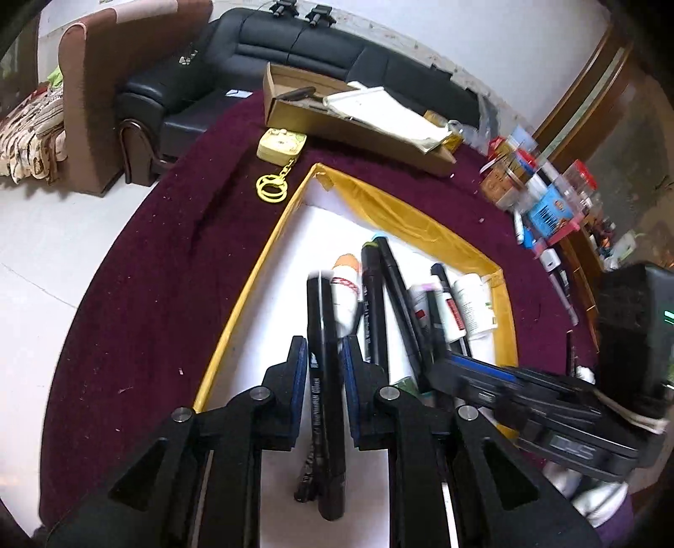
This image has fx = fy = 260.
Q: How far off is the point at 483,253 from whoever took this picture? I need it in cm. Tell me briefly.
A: About 31.8 cm from the camera.
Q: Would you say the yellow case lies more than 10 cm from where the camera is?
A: Yes.
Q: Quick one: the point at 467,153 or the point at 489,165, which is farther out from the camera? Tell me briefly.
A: I'd go with the point at 467,153.
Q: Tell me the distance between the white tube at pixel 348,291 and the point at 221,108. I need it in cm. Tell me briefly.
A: Approximately 115.6 cm.
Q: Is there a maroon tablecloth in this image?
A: Yes.
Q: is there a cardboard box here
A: Yes.
